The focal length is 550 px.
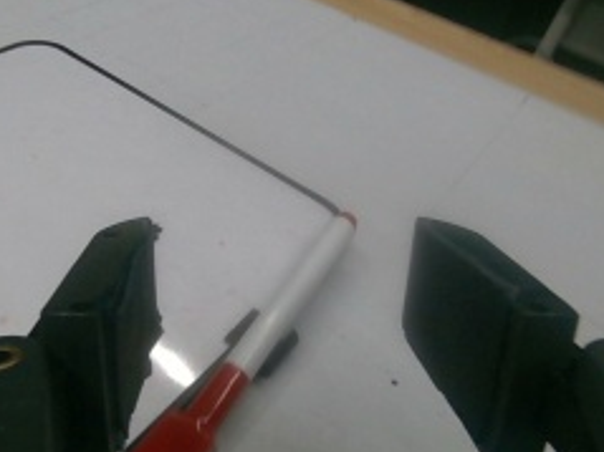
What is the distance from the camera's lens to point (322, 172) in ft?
0.822

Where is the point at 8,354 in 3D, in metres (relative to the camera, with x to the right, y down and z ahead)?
(-0.039, 0.017, 0.067)

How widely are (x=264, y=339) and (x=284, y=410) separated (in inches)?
0.89

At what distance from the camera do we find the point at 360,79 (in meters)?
0.316

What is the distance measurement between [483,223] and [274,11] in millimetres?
204

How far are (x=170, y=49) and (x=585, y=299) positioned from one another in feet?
0.777

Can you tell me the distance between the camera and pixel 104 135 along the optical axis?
23.6cm

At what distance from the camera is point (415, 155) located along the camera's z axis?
273 mm

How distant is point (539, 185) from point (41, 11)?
0.287 m

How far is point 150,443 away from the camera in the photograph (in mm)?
140

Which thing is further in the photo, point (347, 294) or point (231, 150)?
point (231, 150)

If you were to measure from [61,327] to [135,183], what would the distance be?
155mm

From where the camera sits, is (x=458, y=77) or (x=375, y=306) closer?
(x=375, y=306)

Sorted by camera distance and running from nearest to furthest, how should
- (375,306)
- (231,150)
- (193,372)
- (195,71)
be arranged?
1. (193,372)
2. (375,306)
3. (231,150)
4. (195,71)

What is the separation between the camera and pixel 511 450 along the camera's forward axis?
77 millimetres

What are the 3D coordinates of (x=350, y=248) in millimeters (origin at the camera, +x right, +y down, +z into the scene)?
(18, 9, 219)

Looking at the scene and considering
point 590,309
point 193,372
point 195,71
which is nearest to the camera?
point 193,372

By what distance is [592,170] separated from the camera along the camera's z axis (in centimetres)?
29.1

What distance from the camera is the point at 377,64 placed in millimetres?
332

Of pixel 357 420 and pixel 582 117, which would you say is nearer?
pixel 357 420

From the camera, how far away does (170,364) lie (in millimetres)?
163

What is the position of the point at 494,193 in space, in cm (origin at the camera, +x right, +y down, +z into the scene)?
(8.6, -1.5, 26.3)

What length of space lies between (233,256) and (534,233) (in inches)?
5.22
